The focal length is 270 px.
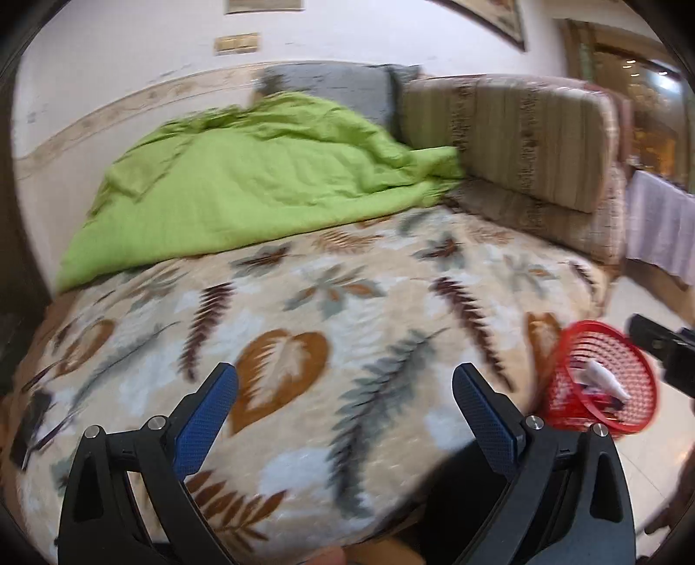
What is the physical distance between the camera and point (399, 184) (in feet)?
2.498

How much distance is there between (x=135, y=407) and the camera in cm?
21.9

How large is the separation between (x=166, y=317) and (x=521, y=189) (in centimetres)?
90.3

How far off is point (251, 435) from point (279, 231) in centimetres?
49.7

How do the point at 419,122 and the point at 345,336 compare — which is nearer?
the point at 345,336

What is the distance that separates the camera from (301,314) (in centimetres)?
38.0

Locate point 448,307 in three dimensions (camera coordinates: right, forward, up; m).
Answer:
(0.148, 0.368, -0.025)

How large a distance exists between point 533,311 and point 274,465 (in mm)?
406

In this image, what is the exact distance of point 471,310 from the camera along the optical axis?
14.09 inches

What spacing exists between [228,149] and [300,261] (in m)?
0.456

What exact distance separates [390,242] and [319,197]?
25.3cm

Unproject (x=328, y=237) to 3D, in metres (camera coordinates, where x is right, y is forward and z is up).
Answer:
(-0.041, 0.617, 0.123)

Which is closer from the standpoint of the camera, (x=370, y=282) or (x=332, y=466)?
(x=332, y=466)

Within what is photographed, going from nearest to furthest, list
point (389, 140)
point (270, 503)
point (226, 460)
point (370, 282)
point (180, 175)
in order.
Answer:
point (270, 503) → point (226, 460) → point (370, 282) → point (180, 175) → point (389, 140)

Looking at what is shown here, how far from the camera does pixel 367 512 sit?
0.176 m

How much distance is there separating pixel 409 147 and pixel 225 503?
3.668 feet

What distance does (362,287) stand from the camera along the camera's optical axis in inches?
17.09

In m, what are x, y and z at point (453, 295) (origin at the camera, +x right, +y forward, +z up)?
(0.166, 0.392, -0.009)

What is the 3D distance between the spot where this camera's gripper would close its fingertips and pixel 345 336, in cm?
20.5

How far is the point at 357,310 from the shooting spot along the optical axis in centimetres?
38.0

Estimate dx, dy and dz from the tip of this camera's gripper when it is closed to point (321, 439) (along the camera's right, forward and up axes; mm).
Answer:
(-22, 86, -101)

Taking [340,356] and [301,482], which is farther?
[340,356]

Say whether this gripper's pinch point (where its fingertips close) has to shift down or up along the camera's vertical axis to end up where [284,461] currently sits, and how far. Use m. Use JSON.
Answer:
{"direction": "down", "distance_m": 0.117}

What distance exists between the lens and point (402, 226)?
66.1 cm

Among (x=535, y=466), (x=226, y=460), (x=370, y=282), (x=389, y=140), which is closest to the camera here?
(x=535, y=466)

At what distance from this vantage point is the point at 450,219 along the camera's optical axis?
0.672 metres

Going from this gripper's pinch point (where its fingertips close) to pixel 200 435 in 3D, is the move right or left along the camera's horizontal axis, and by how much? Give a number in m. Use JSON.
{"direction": "left", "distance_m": 0.048}
